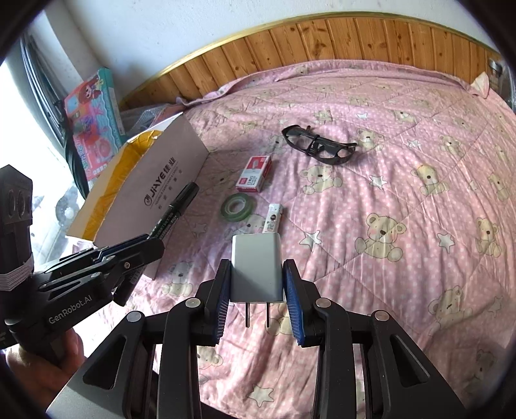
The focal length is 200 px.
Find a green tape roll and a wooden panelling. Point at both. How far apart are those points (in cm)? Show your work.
Green tape roll: at (237, 207), depth ~ 30.0 cm
Wooden panelling: at (314, 47), depth ~ 44.7 cm
Offset in the image plane ~ 56.5 cm
Depth offset = 44.7 - 30.0 = 14.7 cm
Total distance = sqrt(offset in the image plane**2 + depth offset**2) = sqrt(56.5**2 + 14.7**2) = 58.4 cm
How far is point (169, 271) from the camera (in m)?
0.279
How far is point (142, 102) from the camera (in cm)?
78.1
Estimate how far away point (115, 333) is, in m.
0.052
